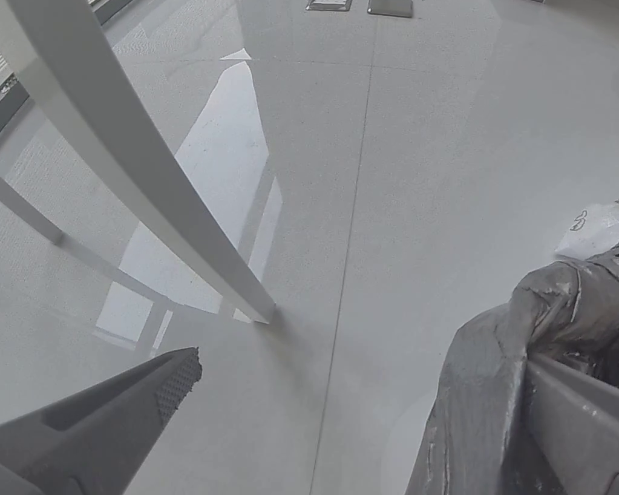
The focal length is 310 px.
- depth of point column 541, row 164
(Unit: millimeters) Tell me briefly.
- Point column 541, row 164 lies at roughly 414mm from the camera.
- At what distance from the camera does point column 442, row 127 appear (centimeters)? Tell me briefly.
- The camera is separated from point column 442, row 127 by 46.2cm.
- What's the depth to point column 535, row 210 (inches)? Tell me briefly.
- The estimated depth of point column 535, row 210 from the camera is 15.1in.
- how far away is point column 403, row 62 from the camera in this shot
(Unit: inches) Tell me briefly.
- Point column 403, row 62 lies at roughly 21.5in from the camera.
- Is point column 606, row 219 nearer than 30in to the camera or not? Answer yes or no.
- yes
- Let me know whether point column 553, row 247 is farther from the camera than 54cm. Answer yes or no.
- no
